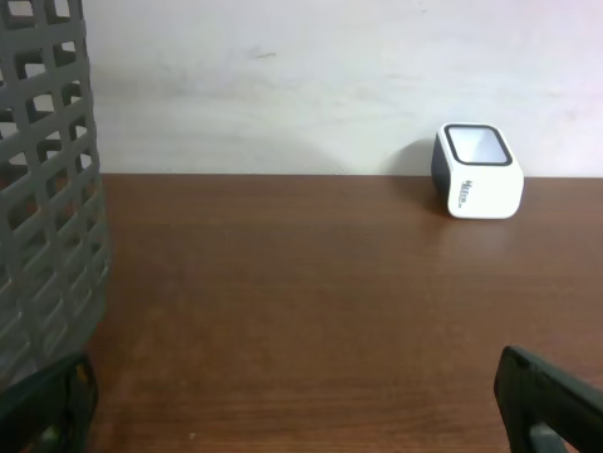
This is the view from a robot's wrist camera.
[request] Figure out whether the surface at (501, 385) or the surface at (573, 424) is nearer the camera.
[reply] surface at (573, 424)
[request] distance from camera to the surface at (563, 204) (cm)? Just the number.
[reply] 56.2
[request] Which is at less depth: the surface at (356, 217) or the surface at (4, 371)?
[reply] surface at (4, 371)
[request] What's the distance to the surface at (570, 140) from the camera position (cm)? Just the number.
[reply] 61.5
